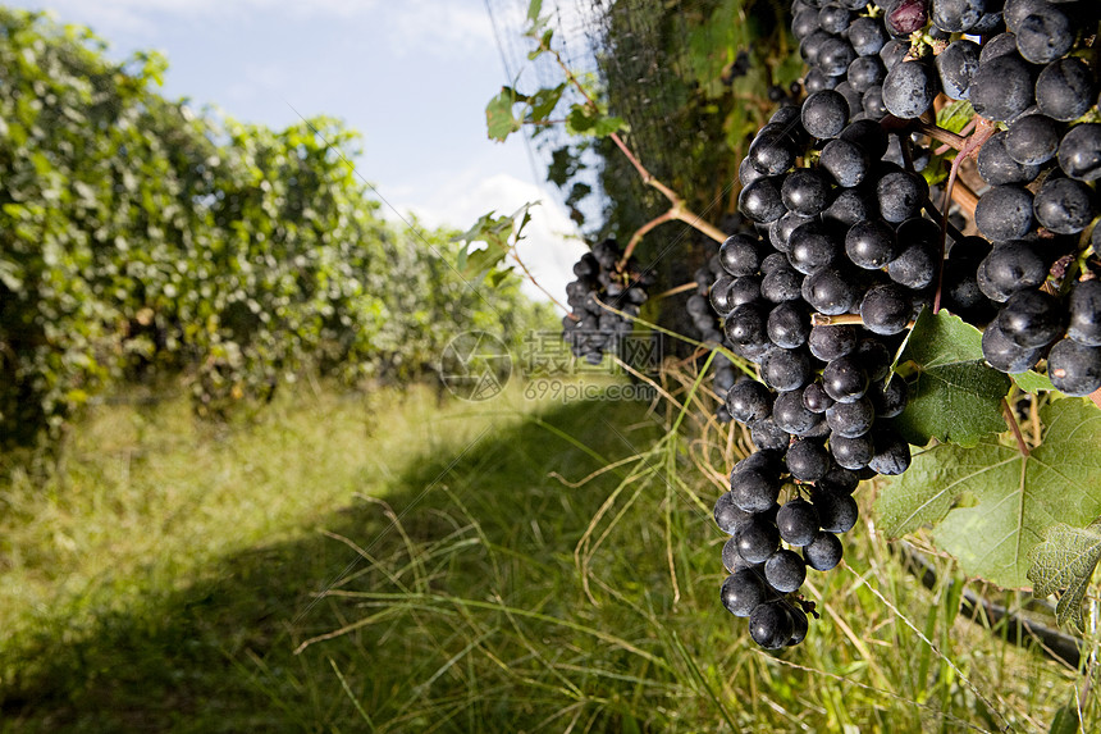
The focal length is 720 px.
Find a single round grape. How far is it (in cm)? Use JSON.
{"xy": [1001, 87], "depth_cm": 16.3}
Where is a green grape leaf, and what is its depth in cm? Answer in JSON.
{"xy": [949, 383], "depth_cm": 20.0}
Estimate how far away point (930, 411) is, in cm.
20.4
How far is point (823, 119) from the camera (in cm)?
18.6
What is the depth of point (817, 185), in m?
0.184
